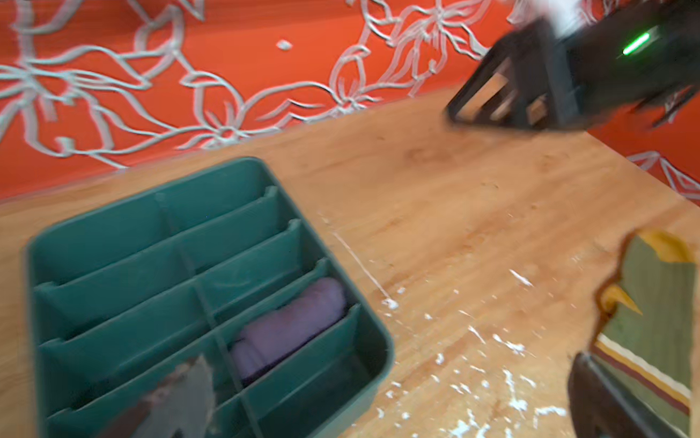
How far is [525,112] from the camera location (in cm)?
21.9

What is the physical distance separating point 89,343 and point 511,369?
1.326 feet

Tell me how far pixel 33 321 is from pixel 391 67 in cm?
61.7

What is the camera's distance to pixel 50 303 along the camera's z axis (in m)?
0.38

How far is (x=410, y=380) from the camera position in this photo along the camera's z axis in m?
0.39

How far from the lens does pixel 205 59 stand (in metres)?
0.55

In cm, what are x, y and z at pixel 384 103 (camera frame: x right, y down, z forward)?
(7.3, -22.4, 71.8)

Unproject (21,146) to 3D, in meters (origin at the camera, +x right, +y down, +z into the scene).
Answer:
(-0.438, -0.096, 0.523)

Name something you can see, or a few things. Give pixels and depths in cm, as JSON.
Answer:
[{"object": "olive sock", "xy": [648, 326], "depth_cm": 40.7}]

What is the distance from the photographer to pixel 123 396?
1.090 ft

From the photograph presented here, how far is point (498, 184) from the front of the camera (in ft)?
1.88

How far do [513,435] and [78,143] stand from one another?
0.65 meters

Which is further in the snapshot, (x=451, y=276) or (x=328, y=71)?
(x=328, y=71)

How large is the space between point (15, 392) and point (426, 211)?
0.47 metres

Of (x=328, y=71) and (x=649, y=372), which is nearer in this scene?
(x=649, y=372)

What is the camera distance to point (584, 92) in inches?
8.11

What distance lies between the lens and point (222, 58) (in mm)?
554

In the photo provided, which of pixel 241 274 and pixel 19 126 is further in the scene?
pixel 19 126
